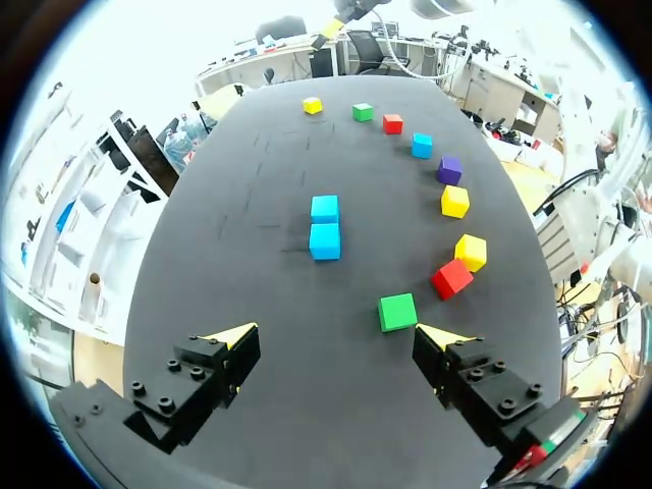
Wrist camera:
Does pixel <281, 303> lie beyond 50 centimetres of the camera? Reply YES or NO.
NO

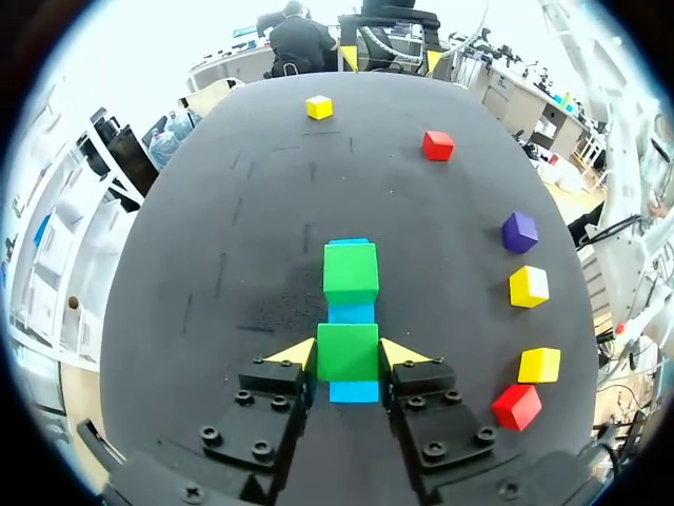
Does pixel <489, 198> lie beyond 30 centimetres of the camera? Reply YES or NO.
NO

